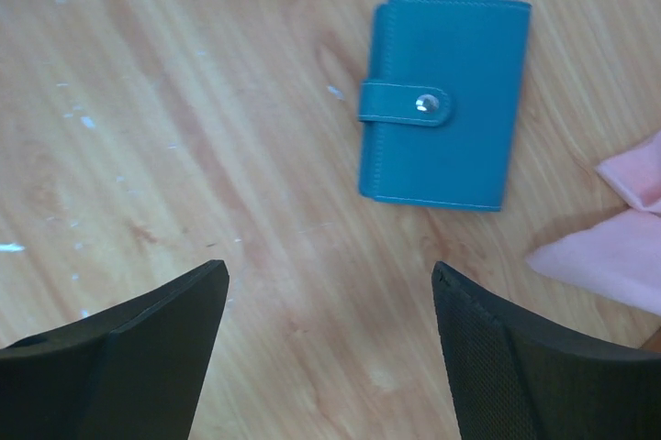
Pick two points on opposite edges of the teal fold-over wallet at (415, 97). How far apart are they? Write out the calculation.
Real size ≈ 7.9 cm
Edges: (361, 91), (517, 109)
Size in the image = √((517 − 361)² + (109 − 91)²) = 157 px
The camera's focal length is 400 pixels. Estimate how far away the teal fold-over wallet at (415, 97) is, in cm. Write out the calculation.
Distance from the camera = focal length × real size / size in the image = 400 × 7.9 / 157 = 20.1 cm
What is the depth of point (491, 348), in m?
0.087
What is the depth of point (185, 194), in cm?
24.1
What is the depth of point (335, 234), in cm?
23.6
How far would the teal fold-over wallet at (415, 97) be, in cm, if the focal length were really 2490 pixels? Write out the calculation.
Distance from the camera = focal length × real size / size in the image = 2490 × 7.9 / 157 = 125.3 cm
